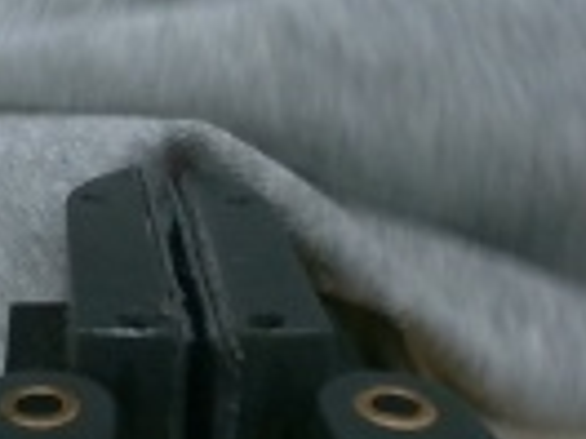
Q: Which has the larger distance to the camera, the spot at [170, 197] or the spot at [335, 361]?
A: spot at [170, 197]
Q: Can you tell how far the spot at [397, 157] is from the camera in m? Digits only.
A: 0.107
Q: Give the depth of the spot at [64, 144] relative to the camera. Answer in m. Digits only.
A: 0.108
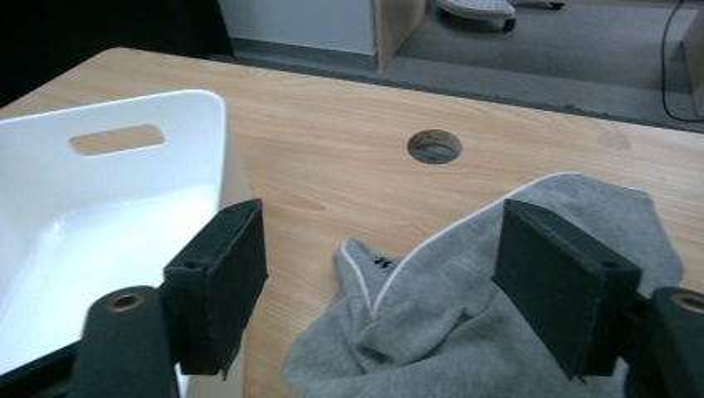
Q: Which has the larger distance to the camera, the spot at [563, 95] or the spot at [316, 121]?
A: spot at [563, 95]
Q: Can you tell how far the spot at [309, 246] is from the camera in m? Digits only.
A: 0.274
Q: Give the depth of the spot at [671, 90] relative to the camera. Answer in m. Digits only.
A: 1.276
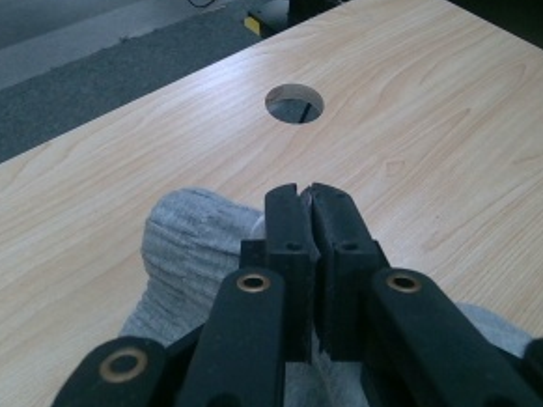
Q: Which has the larger distance to the camera, the spot at [349, 187] or the spot at [13, 320]?
A: spot at [349, 187]
Q: Can you tell how far the spot at [53, 254] is from the camera in m? Digits only.
A: 0.252
Q: Give the depth of the spot at [73, 55] relative to the camera. Answer in m. Digits only.
A: 1.277
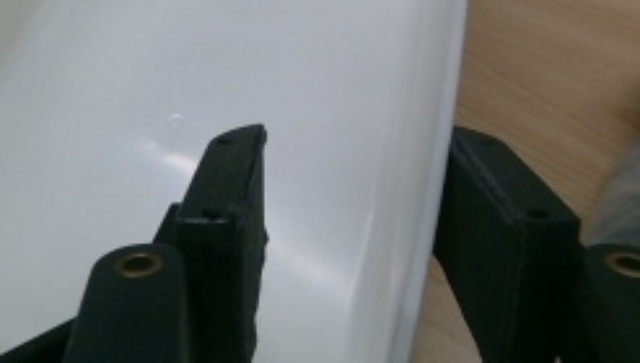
Q: Which has the larger distance to the camera, the spot at [542, 294] or the spot at [278, 206]?
A: spot at [278, 206]
Q: Can you tell how far the spot at [576, 206] is from the camera in m? Digits only.
A: 0.190
Q: Give the depth of the spot at [395, 255] relative to the camera. Answer in m. Digits only.
A: 0.184
